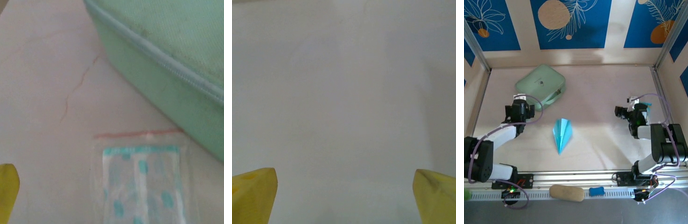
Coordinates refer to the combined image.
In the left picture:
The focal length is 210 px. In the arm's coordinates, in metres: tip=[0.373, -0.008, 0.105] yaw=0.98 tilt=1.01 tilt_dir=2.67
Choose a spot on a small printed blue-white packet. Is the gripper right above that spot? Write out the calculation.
Small printed blue-white packet: at (142, 182)
Spot straight below the gripper: (144, 195)
Gap right in the image ≈ -0.001 m
Gap up in the image ≈ 0.010 m
Image right, in the arm's axes = (cos(yaw), sin(yaw)) = (cos(0.98), sin(0.98)) = (0.557, 0.830)
Image up, in the arm's axes = (-sin(yaw), cos(yaw)) = (-0.830, 0.557)
Move = gap right × image right + gap up × image up = -0.001 × (0.557, 0.830) + 0.010 × (-0.830, 0.557) = (-0.009, 0.005) m
New position = tip + move = (0.373, -0.008) + (-0.009, 0.005) = (0.364, -0.003) m
Distance to move = √((-0.009)² + 0.005²) = 0.010 m
Lined up (within 0.02 m)? 0.010 < 0.02, so yes
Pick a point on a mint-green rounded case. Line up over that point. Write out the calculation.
Mint-green rounded case: at (197, 49)
Spot straight below the gripper: (144, 195)
Gap right in the image ≈ 0.046 m
Gap up in the image ≈ 0.068 m
Image right, in the arm's axes = (cos(yaw), sin(yaw)) = (cos(0.98), sin(0.98)) = (0.557, 0.830)
Image up, in the arm's axes = (-sin(yaw), cos(yaw)) = (-0.830, 0.557)
Move = gap right × image right + gap up × image up = 0.046 × (0.557, 0.830) + 0.068 × (-0.830, 0.557) = (-0.031, 0.076) m
New position = tip + move = (0.373, -0.008) + (-0.031, 0.076) = (0.342, 0.068) m
Distance to move = √((-0.031)² + 0.076²) = 0.082 m
Lined up before moving (within 0.02 m)? 0.082 ≥ 0.02, so no
